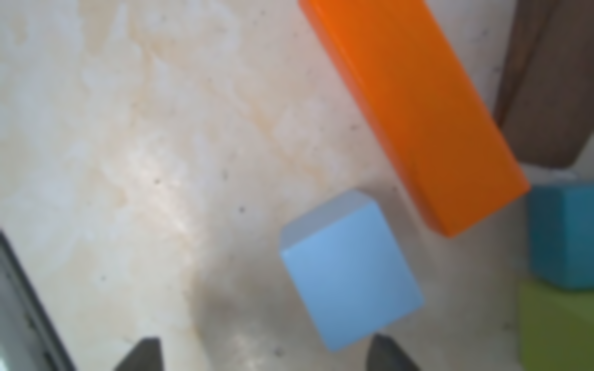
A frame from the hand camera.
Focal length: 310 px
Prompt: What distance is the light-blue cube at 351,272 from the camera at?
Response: 9.1 cm

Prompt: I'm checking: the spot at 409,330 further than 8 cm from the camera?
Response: Yes

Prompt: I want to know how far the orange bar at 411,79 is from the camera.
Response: 9.4 cm

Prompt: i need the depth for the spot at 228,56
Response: 10.6 cm

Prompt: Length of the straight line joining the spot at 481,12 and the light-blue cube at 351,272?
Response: 9.2 cm

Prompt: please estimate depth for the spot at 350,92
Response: 10.7 cm

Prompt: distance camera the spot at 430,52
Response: 9.3 cm

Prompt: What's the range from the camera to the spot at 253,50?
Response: 10.6 cm

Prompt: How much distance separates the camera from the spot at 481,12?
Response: 10.8 cm

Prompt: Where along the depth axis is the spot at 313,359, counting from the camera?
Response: 11.8 cm

